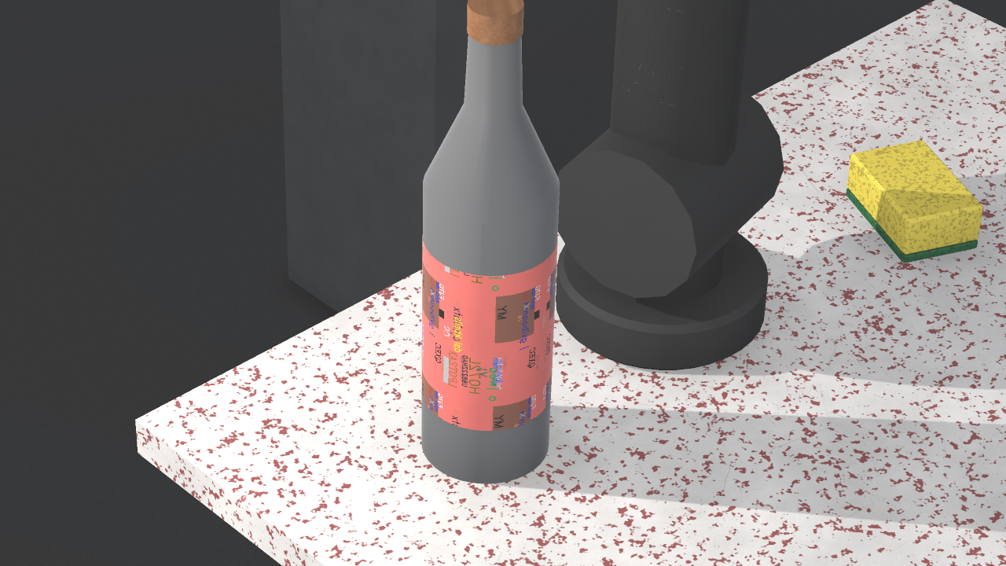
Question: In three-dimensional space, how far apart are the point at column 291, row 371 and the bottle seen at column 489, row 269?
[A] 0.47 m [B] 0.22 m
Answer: B

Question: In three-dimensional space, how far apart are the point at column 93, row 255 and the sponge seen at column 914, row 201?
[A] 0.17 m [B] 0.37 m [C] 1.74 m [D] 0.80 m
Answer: C

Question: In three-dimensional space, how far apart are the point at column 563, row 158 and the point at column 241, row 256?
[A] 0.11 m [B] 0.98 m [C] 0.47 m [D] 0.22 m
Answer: C

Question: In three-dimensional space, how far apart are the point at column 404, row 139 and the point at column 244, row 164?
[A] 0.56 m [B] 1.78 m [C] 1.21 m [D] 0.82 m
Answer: A

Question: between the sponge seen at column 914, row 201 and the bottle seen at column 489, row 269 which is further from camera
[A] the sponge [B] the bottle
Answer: A

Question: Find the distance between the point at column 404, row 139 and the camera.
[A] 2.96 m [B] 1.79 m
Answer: A

